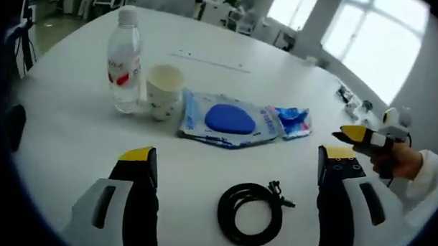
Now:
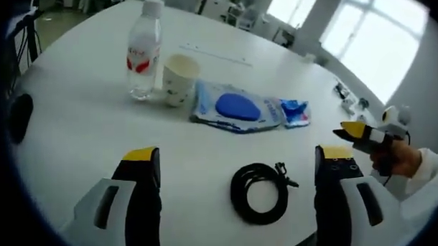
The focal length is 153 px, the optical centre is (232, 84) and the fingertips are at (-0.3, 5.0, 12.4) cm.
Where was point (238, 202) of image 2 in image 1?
[226, 224]
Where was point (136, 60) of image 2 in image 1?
[115, 73]
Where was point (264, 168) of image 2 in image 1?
[256, 188]
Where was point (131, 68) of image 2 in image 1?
[112, 81]
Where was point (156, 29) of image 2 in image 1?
[134, 39]
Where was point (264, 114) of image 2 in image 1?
[259, 126]
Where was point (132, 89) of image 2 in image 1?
[116, 102]
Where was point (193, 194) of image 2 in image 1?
[177, 214]
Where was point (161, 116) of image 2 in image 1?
[148, 131]
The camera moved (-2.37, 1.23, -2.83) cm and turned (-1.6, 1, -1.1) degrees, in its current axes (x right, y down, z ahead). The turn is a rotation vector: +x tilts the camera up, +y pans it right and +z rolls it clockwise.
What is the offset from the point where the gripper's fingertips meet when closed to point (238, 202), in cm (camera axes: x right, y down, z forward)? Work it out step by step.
Match in image 1: (226, 224)
Lens distortion: too large to triangulate
Estimated depth ≈ 17.0 cm
Right of the camera ≈ 0.9 cm
Down from the camera ≈ 16.9 cm
Offset = (right, down, depth) - fingertips = (0.9, 16.9, 17.0) - (-0.3, 5.0, 12.4) = (1.2, 11.9, 4.6) cm
Would closing now pinch that exact spot? no
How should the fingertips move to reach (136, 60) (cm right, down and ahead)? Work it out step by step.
Match in image 1: (115, 73)
Lens distortion: too large to triangulate
Estimated depth ≈ 19.8 cm
Right of the camera ≈ -14.8 cm
Down from the camera ≈ -3.6 cm
Offset = (right, down, depth) - fingertips = (-14.8, -3.6, 19.8) - (-0.3, 5.0, 12.4) = (-14.5, -8.6, 7.4) cm
Would closing now pinch that exact spot? no
